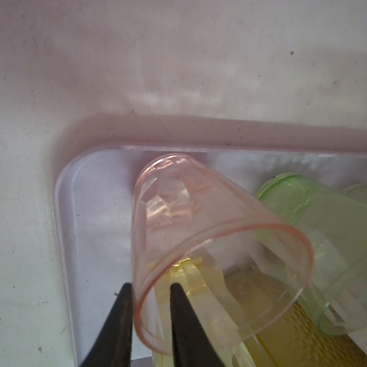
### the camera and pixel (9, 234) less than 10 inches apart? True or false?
true

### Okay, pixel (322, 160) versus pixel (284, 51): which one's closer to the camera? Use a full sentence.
Comparing how far pixel (322, 160) and pixel (284, 51) are from the camera, the nearer is pixel (284, 51).

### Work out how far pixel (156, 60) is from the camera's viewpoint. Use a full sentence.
Along the camera's viewing axis, pixel (156, 60) is 4.2 inches out.

